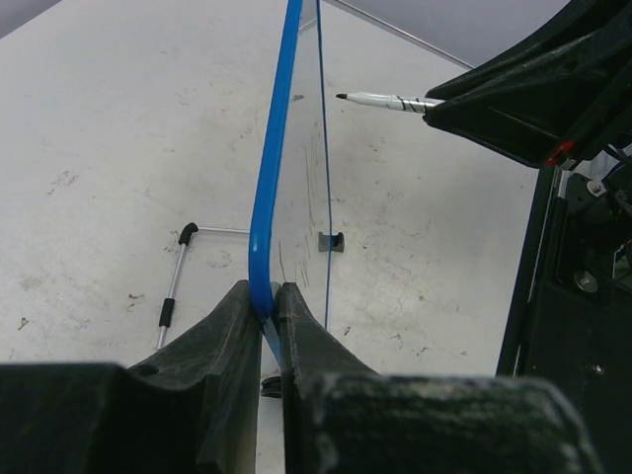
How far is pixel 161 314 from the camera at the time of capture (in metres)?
0.390

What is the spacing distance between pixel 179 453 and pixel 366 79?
644 millimetres

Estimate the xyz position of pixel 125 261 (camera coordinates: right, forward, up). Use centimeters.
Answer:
(-18.7, 40.7, -2.4)

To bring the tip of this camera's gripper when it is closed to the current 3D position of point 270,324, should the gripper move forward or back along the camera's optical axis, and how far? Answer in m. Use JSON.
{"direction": "back", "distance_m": 0.025}

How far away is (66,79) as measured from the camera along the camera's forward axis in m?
0.502

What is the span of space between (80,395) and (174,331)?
37.9cm

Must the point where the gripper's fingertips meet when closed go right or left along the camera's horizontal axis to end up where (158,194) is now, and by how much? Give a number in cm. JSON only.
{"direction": "left", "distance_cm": 15.5}

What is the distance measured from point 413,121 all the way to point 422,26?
267 millimetres

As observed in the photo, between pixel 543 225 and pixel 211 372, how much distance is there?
1.925 ft

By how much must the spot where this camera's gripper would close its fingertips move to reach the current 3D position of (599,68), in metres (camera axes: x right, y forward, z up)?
(0.170, 0.094, 0.110)

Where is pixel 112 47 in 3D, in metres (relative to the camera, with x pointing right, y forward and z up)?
(-0.271, 0.547, 0.251)

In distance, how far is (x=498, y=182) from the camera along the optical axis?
590 mm

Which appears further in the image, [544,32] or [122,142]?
[122,142]

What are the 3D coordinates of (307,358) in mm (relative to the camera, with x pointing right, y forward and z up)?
(-2, 81, -23)

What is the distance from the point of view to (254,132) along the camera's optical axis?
20.90 inches

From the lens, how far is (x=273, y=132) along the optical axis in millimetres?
128

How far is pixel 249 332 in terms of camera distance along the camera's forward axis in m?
0.104

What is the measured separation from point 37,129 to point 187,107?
17.2cm

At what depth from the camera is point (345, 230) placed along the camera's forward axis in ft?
1.604

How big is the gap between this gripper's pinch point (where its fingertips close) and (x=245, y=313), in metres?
0.039

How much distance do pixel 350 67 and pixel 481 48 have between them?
27.2cm

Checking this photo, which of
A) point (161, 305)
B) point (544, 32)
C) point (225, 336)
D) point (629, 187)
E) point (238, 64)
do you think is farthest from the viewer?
point (238, 64)

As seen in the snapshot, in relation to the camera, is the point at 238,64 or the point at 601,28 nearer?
the point at 601,28

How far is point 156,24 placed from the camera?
589 mm

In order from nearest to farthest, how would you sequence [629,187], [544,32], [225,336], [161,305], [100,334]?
[225,336], [544,32], [100,334], [161,305], [629,187]

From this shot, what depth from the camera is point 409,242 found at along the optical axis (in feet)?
1.653

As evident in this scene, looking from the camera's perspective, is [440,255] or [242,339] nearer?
[242,339]
